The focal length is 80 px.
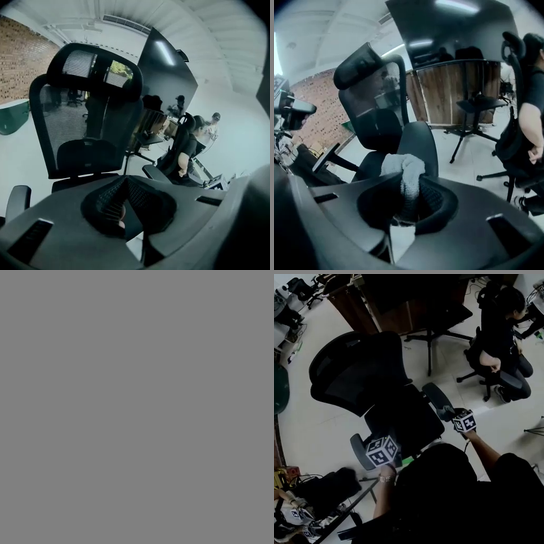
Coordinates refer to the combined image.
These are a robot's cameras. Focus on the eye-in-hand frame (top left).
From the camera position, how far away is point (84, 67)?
178mm

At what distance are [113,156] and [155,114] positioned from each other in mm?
825

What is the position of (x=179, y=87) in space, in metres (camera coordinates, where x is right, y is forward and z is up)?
(0.555, 0.835, 0.572)

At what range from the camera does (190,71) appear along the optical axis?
2.436 ft

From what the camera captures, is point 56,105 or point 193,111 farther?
point 193,111

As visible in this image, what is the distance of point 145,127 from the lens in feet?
3.690

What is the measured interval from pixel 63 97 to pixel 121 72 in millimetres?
223

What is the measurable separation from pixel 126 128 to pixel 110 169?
11.06 inches

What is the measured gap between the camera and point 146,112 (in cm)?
97.9

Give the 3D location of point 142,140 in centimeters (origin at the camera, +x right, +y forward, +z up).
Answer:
(9.5, 97.9, -6.8)

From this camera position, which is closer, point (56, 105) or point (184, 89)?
point (56, 105)

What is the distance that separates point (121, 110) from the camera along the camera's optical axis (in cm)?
32.7

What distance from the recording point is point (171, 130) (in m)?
2.463

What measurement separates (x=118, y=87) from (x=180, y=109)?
3.590ft

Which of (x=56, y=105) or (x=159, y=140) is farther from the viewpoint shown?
(x=159, y=140)

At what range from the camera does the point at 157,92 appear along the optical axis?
2.478 ft

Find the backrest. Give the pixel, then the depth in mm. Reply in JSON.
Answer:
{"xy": [85, 113], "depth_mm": 255}

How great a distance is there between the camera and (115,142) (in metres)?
0.391
